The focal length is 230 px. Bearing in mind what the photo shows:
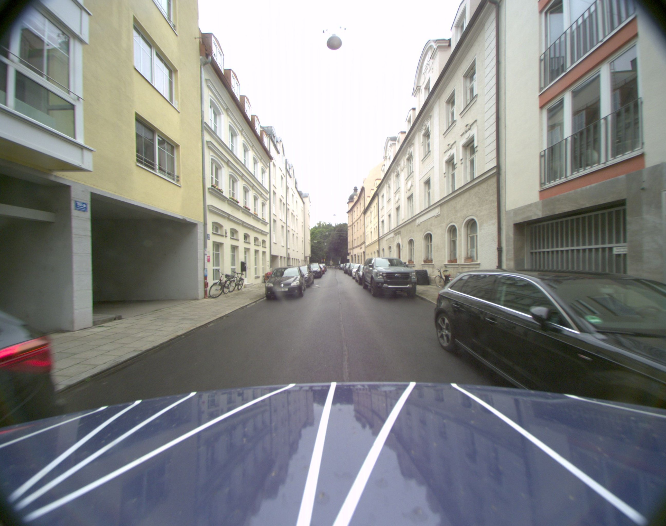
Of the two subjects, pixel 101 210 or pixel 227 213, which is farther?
pixel 227 213

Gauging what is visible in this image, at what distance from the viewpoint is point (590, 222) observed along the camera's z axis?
19.2 ft

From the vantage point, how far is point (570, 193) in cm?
582

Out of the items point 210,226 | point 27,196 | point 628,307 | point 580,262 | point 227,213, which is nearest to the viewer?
point 628,307

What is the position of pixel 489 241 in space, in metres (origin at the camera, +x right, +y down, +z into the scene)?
(5.91, -0.93, 8.92)

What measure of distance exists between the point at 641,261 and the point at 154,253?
13974 mm

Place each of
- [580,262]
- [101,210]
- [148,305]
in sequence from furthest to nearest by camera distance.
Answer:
[148,305] > [101,210] > [580,262]

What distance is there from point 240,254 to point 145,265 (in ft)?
16.7

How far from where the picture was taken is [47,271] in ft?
16.1

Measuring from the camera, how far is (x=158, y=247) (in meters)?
9.36

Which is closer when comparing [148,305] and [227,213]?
[148,305]

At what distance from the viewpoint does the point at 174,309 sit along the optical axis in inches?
325

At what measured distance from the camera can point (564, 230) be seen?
6606 mm

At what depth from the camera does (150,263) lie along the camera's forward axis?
30.7 ft

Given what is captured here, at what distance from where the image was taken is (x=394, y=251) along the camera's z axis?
77.2 feet

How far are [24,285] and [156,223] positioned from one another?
4905mm

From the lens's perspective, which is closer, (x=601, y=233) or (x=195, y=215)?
(x=601, y=233)

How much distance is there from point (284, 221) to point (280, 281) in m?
17.2

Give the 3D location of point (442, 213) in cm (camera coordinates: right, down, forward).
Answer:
(592, -288, 1280)

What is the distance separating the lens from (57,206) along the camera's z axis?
488 centimetres

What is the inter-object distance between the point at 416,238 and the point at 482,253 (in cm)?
778

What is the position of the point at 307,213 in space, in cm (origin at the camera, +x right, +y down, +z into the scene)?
(-496, -971, 4363)

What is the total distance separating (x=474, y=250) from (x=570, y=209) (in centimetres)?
470
